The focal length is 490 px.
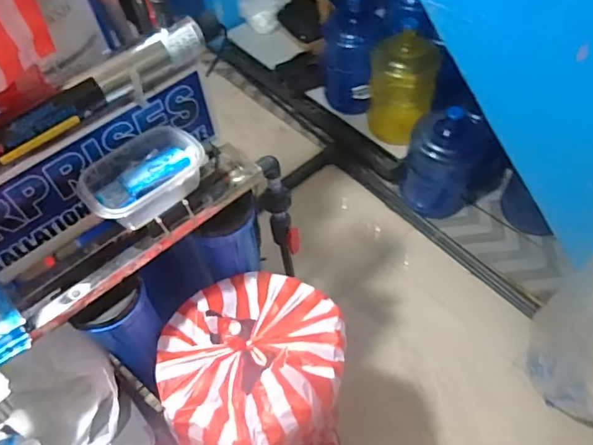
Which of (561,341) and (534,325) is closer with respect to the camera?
(561,341)

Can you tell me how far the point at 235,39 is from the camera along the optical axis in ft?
7.564

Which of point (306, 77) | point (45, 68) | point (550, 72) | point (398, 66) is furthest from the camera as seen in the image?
point (306, 77)

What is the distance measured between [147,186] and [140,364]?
1.130 ft

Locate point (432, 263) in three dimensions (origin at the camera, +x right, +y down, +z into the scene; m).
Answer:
(0.507, 0.154, 1.829)

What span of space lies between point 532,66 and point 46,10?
111.1 centimetres

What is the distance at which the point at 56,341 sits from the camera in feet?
2.632

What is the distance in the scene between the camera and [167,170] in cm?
73.6

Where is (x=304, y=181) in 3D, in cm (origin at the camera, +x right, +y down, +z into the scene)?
(3.7, -18.7, 223.6)

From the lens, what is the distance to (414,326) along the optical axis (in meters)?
1.630

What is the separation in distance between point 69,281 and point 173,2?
1.897 meters

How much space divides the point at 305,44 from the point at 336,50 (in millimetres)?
334

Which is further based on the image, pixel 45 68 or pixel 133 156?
pixel 133 156

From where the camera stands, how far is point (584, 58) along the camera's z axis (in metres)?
1.129

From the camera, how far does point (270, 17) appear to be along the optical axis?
94.43 inches

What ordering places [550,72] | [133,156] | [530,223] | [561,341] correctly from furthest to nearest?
1. [530,223]
2. [561,341]
3. [550,72]
4. [133,156]

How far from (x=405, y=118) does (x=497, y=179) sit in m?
0.450

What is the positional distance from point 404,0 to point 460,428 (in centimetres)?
152.8

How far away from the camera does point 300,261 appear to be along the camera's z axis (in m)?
2.111

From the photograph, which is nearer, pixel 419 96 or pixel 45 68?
pixel 45 68

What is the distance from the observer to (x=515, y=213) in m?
1.960

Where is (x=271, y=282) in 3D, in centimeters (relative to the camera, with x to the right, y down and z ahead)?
(-4.9, 11.6, 95.8)

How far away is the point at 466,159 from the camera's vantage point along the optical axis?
181.2 centimetres
